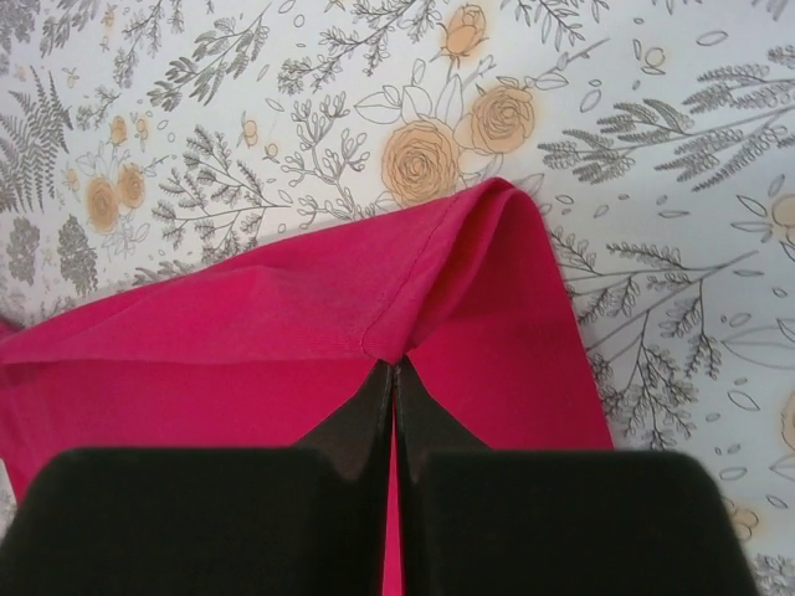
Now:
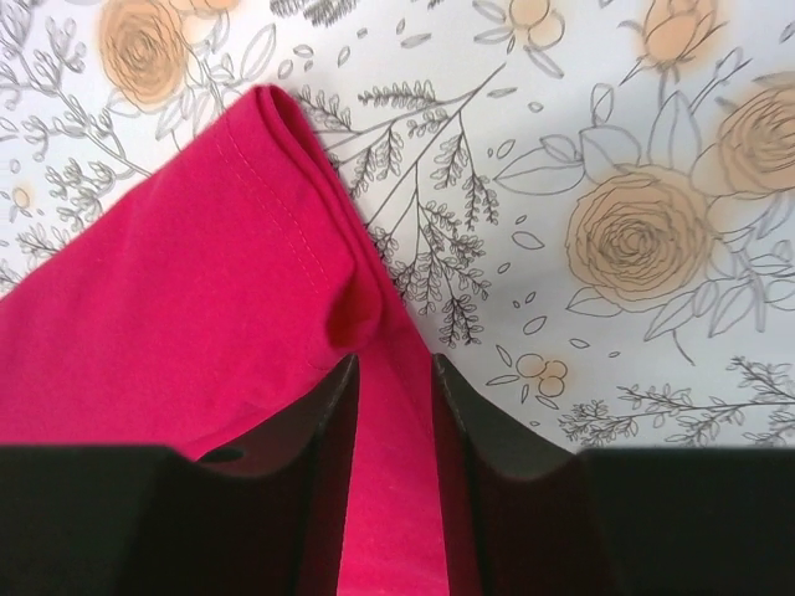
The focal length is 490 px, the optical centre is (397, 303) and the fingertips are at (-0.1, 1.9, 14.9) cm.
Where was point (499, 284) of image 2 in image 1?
[705, 430]
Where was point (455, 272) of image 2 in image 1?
[663, 409]
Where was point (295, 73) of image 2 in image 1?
[551, 214]
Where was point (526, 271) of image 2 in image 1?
[735, 425]
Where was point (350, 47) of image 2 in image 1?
[609, 206]
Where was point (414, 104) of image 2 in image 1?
[658, 264]
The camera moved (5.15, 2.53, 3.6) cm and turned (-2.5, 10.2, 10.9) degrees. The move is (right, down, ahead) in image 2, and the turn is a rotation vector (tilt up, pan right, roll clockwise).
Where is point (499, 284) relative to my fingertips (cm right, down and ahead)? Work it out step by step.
Same point in image 1: (705, 430)
Lens distortion: small
Without the rotation = (705, 430) rotated by (2.5, -10.2, -10.9) degrees = (607, 351)
Shift in x = 607 - 499 = 108 px
Pixels from centre = 607 - 397 = 210 px
Depth = (focal length · move right - pixels from centre · move ahead) / shift = (490 · 5.15 - 210 · 3.6) / 108 = (2523.5 - 756) / 108 = 1767.5 / 108 = 16.4 cm
Right of the camera = (x - centre x) · depth / focal length = (499 - 397) · 16.4 / 490 = 3.4 cm
Down from the camera = (y - centre y) · depth / focal length = (284 - 303) · 16.4 / 490 = -0.6 cm
Offset = (right, down, depth) - fingertips = (3.4, -0.6, 16.4) - (-0.1, 1.9, 14.9) = (3.5, -2.5, 1.5) cm
Between the fingers? no
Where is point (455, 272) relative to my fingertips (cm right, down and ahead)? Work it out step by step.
Same point in image 1: (663, 409)
Lens distortion: small
Without the rotation = (663, 409) rotated by (2.5, -10.2, -10.9) degrees = (570, 340)
Shift in x = 570 - 455 = 115 px
Pixels from centre = 570 - 397 = 173 px
Depth = (focal length · move right - pixels from centre · move ahead) / shift = (490 · 5.15 - 173 · 3.6) / 115 = (2523.5 - 622.8) / 115 = 1900.7 / 115 = 16.5 cm
Right of the camera = (x - centre x) · depth / focal length = (455 - 397) · 16.5 / 490 = 2.0 cm
Down from the camera = (y - centre y) · depth / focal length = (272 - 303) · 16.5 / 490 = -1.0 cm
Offset = (right, down, depth) - fingertips = (2.0, -1.0, 16.5) - (-0.1, 1.9, 14.9) = (2.1, -2.9, 1.6) cm
Between the fingers? no
